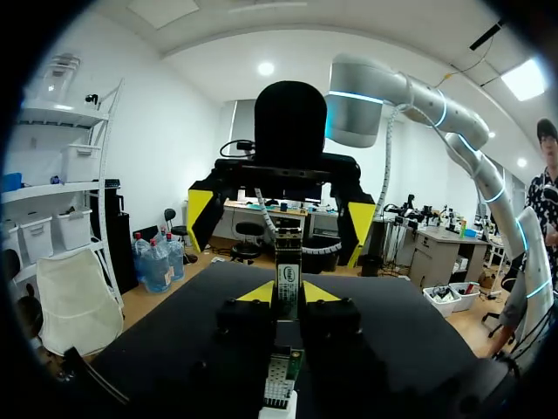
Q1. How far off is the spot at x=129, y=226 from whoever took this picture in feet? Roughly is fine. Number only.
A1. 5

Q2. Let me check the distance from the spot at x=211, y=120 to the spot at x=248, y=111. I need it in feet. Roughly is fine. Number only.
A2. 2

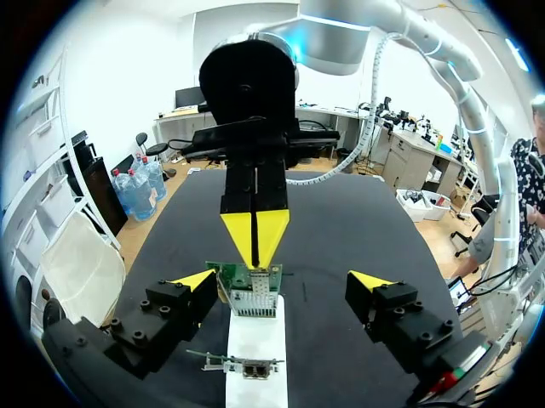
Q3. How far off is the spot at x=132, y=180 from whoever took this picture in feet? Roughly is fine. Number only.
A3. 4

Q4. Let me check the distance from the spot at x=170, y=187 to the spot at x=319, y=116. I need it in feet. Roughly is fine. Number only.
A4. 8

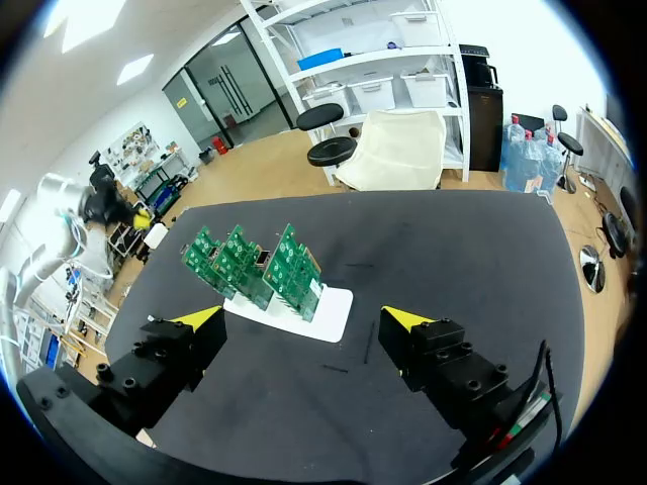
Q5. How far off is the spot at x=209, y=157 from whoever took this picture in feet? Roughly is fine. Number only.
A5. 13

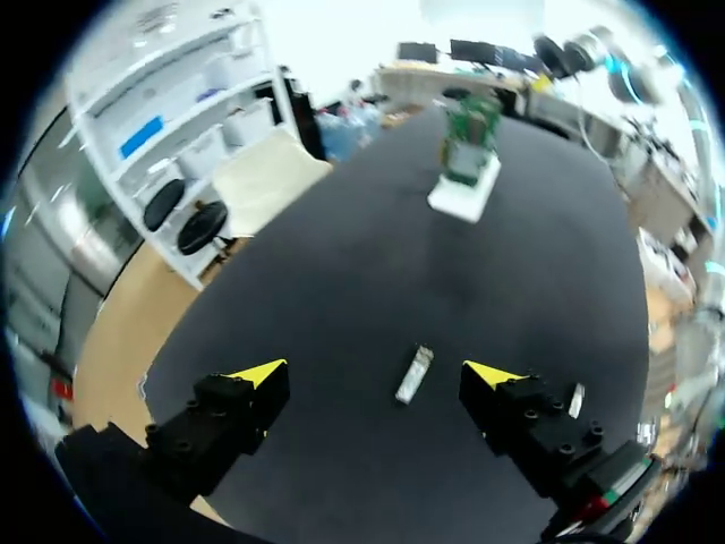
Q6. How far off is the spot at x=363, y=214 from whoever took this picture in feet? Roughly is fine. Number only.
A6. 1

